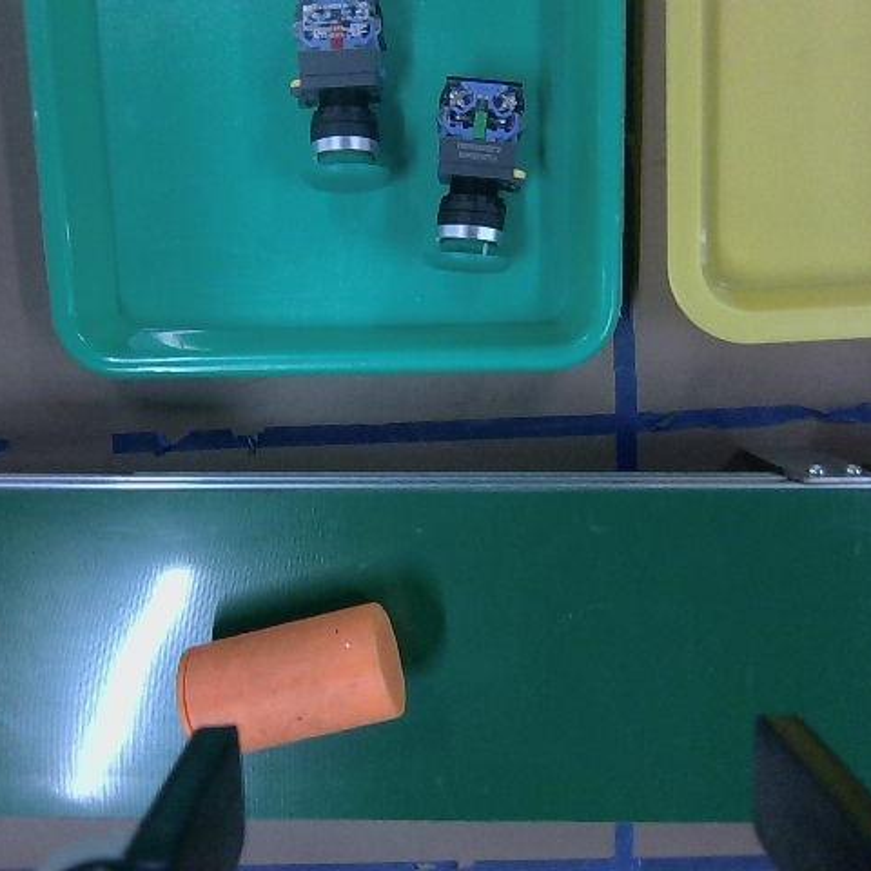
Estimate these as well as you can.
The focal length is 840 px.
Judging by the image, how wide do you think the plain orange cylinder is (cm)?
~4.5 centimeters
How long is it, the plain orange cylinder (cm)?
~8.6 centimeters
